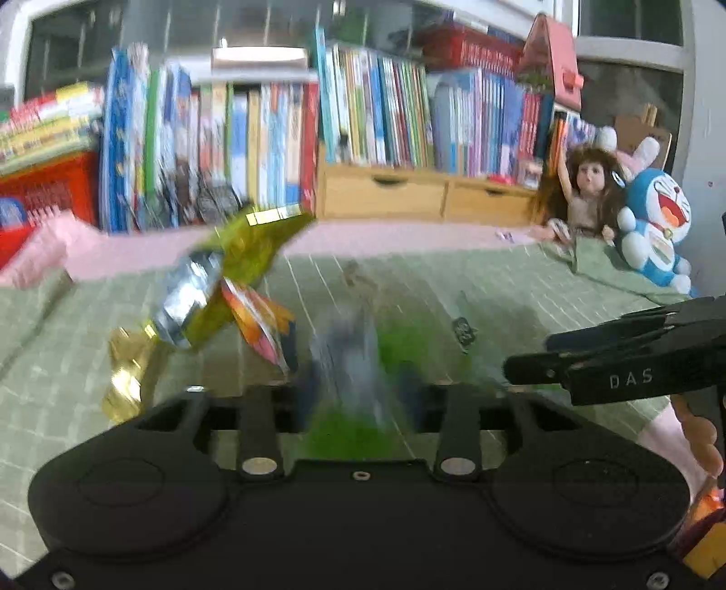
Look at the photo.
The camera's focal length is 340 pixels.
From the lens, the grey-and-green wrapper seen at 350,363 is about 141 millimeters away.
As far as I can tell, the gold foil bag seen at 236,272 is 222 millimeters from the camera.
The green checked cover seen at 522,291 lies at a distance from the gold foil bag seen at 236,272 of about 329 millimeters.
Depth-wise, of the orange packet seen at 259,327 and the spot at pixel 345,69, the nearer is the orange packet seen at 259,327.
From the camera's viewpoint, the closer of the spot at pixel 576,115 and the green checked cover seen at 522,291 is the green checked cover seen at 522,291.
